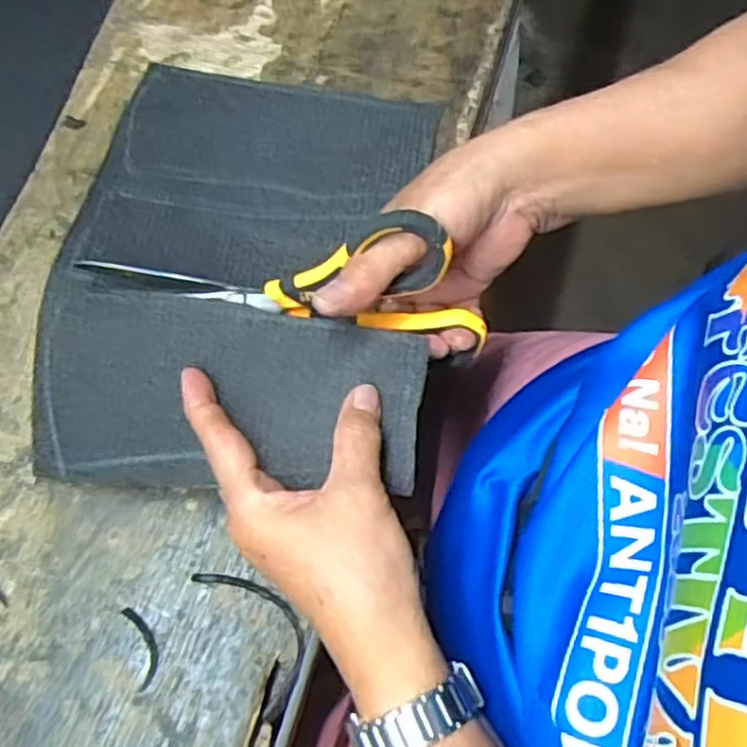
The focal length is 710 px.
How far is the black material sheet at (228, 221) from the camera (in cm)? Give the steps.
Opposite edges: (207, 73), (207, 487)
True span ~ 23.0 cm
Span in the image = 487 - 73 = 414 px
Distance from the camera = focal length * true span / span in the image = 710 * 23.0 / 414 = 39.4 cm
